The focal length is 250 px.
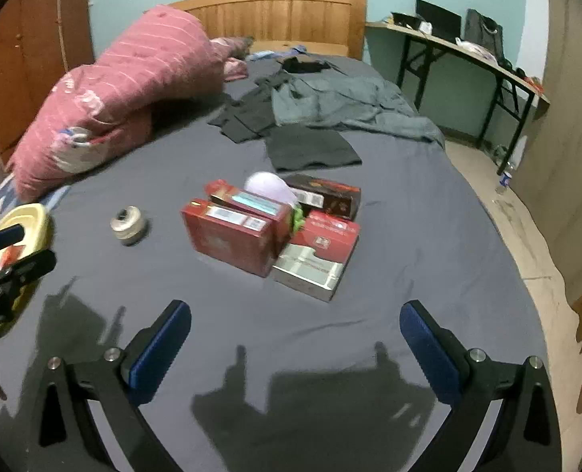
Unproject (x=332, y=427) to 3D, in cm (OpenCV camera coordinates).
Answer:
(2.9, 14.1, 13.9)

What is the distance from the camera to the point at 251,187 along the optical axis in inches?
9.33

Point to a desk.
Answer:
(478, 56)

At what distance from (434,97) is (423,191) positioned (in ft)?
5.05

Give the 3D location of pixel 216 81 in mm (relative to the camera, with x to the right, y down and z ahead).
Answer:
(-184, -377, 499)

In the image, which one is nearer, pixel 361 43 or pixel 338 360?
pixel 338 360

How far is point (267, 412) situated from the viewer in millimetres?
148

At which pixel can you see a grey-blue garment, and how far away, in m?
[338, 100], 0.477 m

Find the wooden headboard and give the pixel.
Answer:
(282, 16)

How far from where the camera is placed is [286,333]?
0.19 metres

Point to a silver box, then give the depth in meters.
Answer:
(310, 272), 0.207 meters

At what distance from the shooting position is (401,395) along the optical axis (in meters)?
0.15

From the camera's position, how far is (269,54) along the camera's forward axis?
107.9 centimetres

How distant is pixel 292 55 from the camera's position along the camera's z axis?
0.99m

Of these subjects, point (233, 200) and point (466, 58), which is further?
point (466, 58)

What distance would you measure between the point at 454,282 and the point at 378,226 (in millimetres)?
110

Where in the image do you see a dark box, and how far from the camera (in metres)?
[330, 196], 0.245 metres

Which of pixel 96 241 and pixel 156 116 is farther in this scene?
pixel 156 116

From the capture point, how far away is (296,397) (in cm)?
15.6

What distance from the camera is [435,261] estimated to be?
0.24 metres

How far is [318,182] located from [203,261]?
15.9cm

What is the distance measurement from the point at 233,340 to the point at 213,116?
1.682ft
